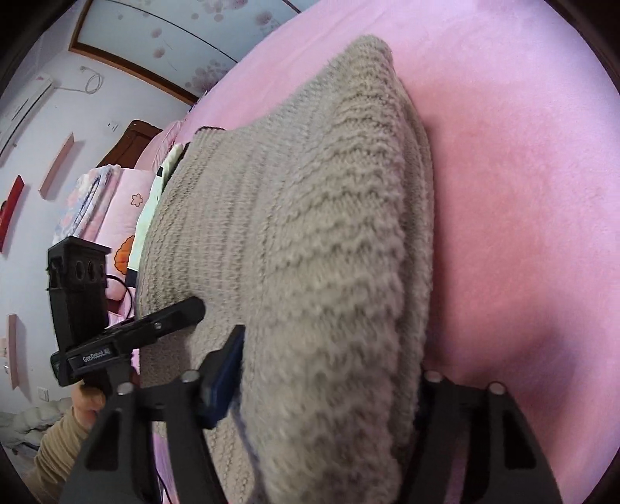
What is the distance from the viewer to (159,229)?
167 millimetres

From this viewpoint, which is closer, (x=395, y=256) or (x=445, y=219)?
(x=395, y=256)

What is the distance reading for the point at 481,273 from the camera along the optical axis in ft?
0.249

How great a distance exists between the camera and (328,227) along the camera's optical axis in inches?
2.66

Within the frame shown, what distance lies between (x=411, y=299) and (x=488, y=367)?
43 mm

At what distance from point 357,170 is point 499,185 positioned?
6.8 cm

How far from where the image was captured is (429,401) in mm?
61

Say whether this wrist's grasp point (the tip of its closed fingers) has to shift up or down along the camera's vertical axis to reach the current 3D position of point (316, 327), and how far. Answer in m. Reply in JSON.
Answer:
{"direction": "up", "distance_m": 0.021}

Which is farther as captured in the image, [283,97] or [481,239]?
[283,97]

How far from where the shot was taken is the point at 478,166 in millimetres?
83

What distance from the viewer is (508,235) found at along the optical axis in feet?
0.228

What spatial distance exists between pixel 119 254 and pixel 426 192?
1.045 metres

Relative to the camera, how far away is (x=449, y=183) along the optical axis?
92mm

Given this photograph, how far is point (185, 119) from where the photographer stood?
4.018 feet

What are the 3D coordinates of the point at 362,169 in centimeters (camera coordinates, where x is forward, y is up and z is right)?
(6.9, 3.1, 1.6)

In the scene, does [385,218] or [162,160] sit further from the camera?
[162,160]

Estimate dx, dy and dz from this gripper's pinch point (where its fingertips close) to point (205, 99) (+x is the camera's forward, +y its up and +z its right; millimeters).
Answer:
(863, 984, -594)

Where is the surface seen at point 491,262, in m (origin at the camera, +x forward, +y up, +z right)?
(0.073, 0.002, 0.071)

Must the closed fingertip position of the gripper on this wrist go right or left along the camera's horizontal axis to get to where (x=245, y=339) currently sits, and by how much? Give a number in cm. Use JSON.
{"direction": "left", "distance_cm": 2.9}

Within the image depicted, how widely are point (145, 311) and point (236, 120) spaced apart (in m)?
0.364

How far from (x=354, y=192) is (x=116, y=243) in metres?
1.044

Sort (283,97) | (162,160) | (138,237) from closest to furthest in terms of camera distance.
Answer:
(283,97) → (138,237) → (162,160)

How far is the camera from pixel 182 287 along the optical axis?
0.150m

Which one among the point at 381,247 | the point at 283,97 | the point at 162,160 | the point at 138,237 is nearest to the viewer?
the point at 381,247

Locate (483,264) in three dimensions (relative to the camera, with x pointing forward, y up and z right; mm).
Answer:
(76, 1, 68)

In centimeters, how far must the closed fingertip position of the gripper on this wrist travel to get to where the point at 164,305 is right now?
11.4

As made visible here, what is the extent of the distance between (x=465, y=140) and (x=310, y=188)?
0.288 ft
